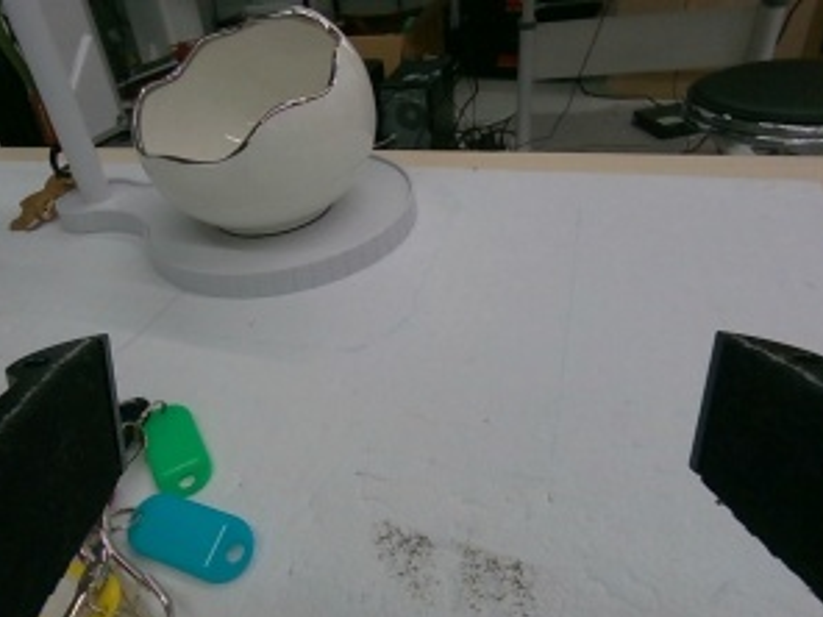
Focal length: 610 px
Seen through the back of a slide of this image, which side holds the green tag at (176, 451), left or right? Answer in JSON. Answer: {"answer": "right"}
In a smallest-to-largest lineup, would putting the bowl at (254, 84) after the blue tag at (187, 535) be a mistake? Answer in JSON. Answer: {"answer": "no"}
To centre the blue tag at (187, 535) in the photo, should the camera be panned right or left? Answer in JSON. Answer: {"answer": "left"}
